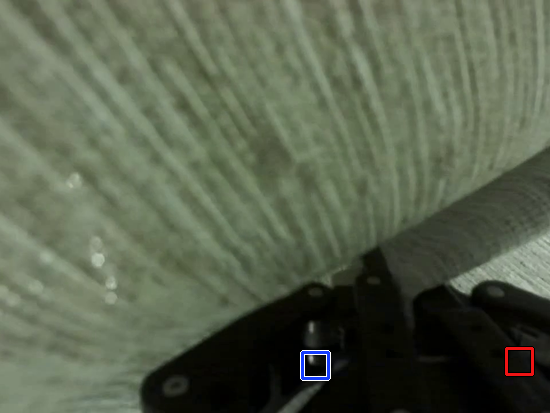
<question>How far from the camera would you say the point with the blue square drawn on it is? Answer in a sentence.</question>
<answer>The estimated depth of the point with the blue square drawn on it from the camera is 12.2 cm.</answer>
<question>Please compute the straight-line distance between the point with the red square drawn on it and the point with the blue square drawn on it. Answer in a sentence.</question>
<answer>The actual distance between the point with the red square drawn on it and the point with the blue square drawn on it is close to 5.6 cm.</answer>
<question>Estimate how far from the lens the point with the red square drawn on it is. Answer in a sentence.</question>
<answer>The point with the red square drawn on it lies at roughly 8.4 cm from the camera.</answer>
